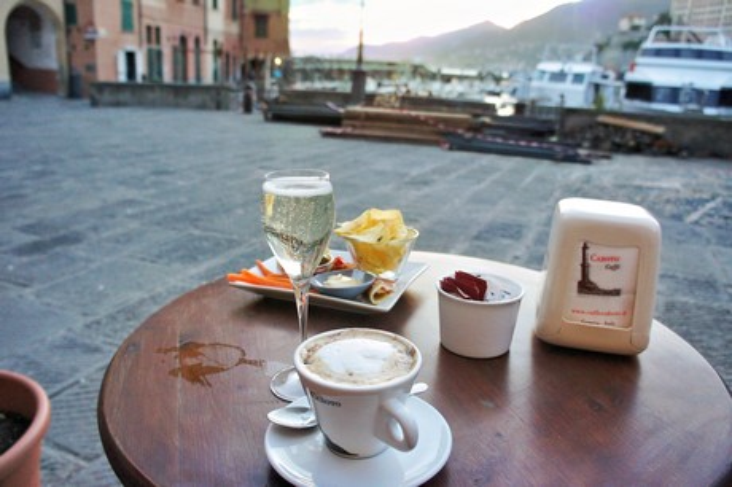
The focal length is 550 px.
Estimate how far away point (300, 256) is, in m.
0.451
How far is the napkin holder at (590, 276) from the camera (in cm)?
61.4
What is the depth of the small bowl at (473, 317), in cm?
58.5
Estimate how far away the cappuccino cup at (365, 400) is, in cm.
41.2
